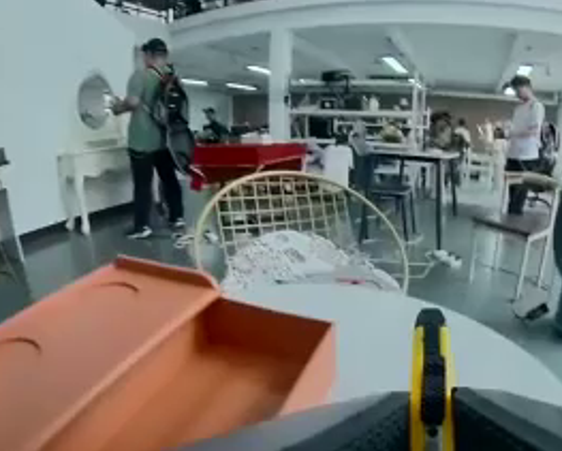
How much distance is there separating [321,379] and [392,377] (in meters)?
0.071

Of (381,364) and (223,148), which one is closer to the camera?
(381,364)

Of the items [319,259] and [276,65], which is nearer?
[319,259]

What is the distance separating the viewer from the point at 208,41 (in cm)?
490.7

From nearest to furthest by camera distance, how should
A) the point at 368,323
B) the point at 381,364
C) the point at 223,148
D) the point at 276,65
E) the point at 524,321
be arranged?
the point at 381,364, the point at 368,323, the point at 524,321, the point at 223,148, the point at 276,65

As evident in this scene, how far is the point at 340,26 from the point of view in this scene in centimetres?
396.8

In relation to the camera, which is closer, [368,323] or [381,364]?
[381,364]

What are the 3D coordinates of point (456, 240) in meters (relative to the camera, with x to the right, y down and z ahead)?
(1.408, 0.119, 2.376)

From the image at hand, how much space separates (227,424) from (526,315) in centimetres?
167.5

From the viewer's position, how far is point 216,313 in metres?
0.310

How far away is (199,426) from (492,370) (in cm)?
24.6

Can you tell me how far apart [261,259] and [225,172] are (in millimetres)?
1920

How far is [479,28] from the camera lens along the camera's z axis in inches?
126.95

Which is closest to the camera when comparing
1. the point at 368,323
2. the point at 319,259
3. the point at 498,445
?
the point at 498,445

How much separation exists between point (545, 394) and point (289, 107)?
4.807 m

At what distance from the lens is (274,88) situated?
458.8 centimetres

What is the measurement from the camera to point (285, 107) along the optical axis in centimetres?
459.8

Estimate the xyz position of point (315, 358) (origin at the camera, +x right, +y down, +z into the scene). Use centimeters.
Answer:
(1.9, 8.9, 21.3)

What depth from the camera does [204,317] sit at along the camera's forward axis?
1.020ft

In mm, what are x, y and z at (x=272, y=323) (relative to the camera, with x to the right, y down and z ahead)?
(-10, 82, 279)

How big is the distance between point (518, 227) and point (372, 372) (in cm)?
154.5

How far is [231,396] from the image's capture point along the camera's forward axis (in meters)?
0.254

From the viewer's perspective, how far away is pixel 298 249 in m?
0.940
